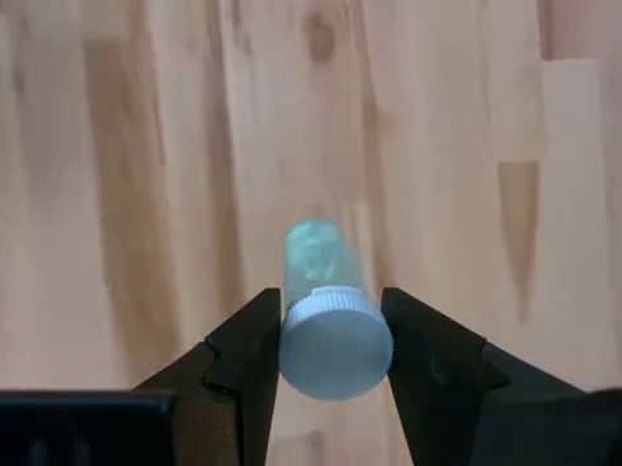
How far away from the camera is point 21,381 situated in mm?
259

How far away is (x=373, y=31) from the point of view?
0.28 meters

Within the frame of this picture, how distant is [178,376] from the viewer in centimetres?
6.2

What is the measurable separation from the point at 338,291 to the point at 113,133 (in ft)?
0.74

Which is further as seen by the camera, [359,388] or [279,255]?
[279,255]

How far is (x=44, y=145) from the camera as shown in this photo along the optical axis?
10.06 inches

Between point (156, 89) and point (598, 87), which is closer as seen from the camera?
point (156, 89)

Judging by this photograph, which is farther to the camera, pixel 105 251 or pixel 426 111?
pixel 426 111

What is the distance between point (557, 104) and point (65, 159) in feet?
1.09

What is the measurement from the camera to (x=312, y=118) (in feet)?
0.91

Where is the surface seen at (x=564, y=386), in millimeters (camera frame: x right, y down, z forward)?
(38, 23, 63)

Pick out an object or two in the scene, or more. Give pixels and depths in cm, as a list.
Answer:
- small bottle [315, 260]: 11.6 cm

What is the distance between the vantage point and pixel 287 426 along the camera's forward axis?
0.931 ft

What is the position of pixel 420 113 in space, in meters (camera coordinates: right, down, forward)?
(0.074, -0.081, 0.286)

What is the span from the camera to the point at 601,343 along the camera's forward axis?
312 mm

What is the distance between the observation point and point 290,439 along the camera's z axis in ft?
0.93

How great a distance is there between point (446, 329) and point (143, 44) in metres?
0.26

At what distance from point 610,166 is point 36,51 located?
0.39 meters
